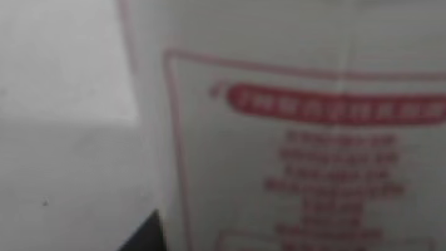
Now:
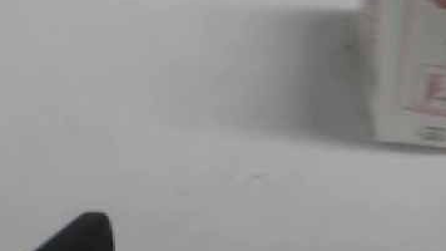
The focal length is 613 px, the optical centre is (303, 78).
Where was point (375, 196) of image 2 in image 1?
out of view
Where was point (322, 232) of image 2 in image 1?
out of view
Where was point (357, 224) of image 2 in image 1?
out of view
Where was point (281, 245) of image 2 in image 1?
out of view
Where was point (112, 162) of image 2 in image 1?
out of view
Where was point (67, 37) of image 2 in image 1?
out of view
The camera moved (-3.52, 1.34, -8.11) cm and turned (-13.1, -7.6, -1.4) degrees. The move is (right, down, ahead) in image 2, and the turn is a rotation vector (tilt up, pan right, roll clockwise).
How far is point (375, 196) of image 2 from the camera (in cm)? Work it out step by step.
Match in image 1: out of view, so can't triangulate
Estimated depth: about 20.3 cm
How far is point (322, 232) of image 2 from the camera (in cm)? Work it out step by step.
Match in image 1: out of view, so can't triangulate
Estimated depth: about 19.6 cm
